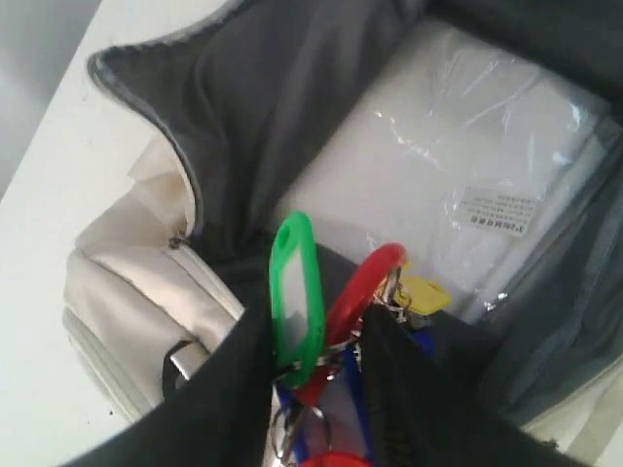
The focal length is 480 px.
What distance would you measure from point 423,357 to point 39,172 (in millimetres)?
572

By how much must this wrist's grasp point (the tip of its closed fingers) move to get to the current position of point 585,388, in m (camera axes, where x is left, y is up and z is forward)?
(-0.124, -0.049, 0.101)

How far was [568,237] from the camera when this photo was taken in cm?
31.2

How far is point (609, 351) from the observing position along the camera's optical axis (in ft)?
0.73

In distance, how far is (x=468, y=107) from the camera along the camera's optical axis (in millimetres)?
367

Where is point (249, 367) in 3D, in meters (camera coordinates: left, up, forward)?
(0.011, -0.028, 0.086)

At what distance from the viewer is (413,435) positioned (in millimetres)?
67

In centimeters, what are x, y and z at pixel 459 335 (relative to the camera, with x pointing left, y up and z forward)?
(-9.6, -7.9, 30.9)

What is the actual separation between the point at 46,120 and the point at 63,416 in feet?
1.08

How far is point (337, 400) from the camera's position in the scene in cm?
11.0

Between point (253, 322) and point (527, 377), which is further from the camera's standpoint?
point (527, 377)

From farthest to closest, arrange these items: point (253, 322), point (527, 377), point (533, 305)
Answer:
1. point (533, 305)
2. point (527, 377)
3. point (253, 322)

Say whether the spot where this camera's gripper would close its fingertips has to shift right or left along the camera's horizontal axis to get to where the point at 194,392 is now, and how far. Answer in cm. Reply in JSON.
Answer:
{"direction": "left", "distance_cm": 2.0}

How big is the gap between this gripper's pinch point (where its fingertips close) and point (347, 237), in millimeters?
247

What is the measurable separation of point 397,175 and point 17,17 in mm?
464

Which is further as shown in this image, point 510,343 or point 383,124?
point 383,124

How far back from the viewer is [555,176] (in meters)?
0.33

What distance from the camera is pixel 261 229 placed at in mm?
362

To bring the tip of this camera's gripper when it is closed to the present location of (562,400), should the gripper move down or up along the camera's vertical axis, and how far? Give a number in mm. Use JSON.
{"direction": "down", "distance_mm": 54}

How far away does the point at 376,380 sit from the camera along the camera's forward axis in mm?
96

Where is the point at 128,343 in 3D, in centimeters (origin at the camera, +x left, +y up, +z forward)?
(10.7, -7.8, 28.6)

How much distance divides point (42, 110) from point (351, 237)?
46.3cm

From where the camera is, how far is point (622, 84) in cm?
33.8

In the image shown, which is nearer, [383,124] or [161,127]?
[161,127]

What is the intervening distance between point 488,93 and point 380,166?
98mm

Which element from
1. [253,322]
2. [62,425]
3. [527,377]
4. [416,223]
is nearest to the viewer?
[253,322]

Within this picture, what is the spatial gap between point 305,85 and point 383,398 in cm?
27.9
